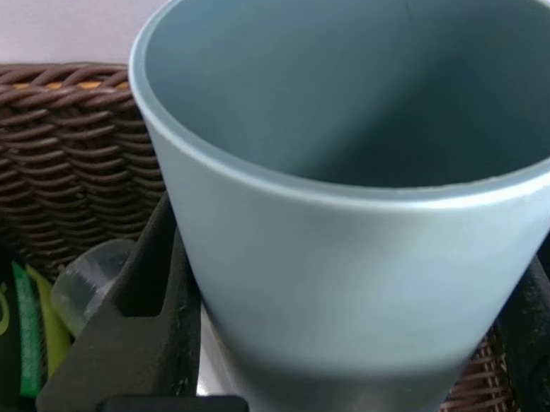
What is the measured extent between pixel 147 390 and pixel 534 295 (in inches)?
2.81

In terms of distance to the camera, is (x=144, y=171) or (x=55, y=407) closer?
(x=55, y=407)

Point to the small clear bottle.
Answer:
(88, 282)

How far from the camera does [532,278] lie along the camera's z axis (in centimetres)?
8.7

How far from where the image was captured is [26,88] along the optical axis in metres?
0.148

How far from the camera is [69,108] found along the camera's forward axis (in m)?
0.153

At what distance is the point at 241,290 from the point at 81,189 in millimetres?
128

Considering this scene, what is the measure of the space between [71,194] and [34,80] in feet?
0.155

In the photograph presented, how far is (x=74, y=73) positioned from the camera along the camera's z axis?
150mm

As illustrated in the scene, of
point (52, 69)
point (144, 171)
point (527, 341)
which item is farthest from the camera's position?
point (144, 171)

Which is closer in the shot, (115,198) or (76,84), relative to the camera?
(76,84)

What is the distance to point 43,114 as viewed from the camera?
0.504ft

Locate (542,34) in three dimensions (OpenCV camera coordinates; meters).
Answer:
(0.049, -0.031, 0.079)

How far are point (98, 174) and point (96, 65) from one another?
4.2cm

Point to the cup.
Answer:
(374, 167)

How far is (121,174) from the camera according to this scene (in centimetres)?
17.3

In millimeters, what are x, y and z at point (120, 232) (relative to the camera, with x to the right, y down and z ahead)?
(-65, 11, 198)

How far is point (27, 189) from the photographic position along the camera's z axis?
0.176m

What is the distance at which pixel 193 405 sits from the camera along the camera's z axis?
0.067 metres
